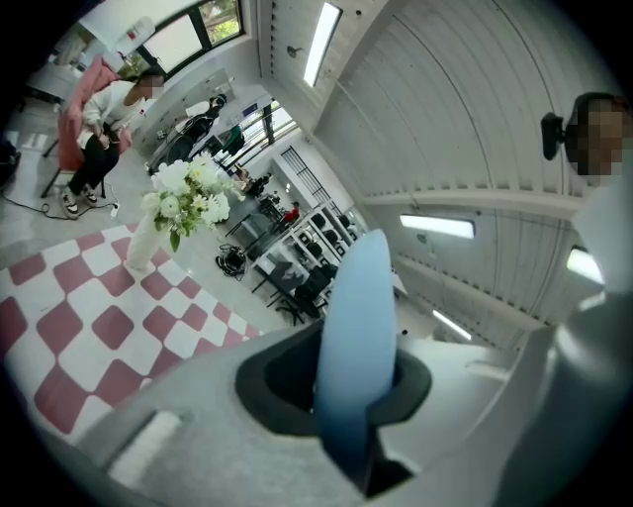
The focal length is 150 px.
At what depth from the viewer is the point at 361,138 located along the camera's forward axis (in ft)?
6.953

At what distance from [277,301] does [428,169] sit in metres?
3.111

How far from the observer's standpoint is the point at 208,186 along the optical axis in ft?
0.835

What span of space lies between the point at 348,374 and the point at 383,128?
2.521 metres

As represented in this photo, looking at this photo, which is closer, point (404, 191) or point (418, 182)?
point (418, 182)

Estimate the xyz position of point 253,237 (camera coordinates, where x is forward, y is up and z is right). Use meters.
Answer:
(2.836, 0.287, -1.436)

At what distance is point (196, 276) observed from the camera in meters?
1.311

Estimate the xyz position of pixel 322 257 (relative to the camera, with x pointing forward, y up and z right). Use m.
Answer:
(3.167, -0.141, -0.039)

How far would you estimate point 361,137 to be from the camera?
2106 mm

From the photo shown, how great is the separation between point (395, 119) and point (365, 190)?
6.400 ft

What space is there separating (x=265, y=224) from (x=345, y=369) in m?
3.149

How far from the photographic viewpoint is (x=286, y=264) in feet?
6.417

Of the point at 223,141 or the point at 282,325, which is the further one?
the point at 223,141

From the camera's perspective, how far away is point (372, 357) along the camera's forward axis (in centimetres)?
7.4

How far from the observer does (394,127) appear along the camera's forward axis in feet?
4.948

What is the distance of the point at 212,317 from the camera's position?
38.1 cm

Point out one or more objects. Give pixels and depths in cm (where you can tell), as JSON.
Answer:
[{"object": "checked table", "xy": [85, 331]}, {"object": "plate", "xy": [358, 327], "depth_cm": 7.8}, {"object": "flowers", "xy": [181, 194]}]

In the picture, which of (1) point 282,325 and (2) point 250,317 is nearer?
(2) point 250,317
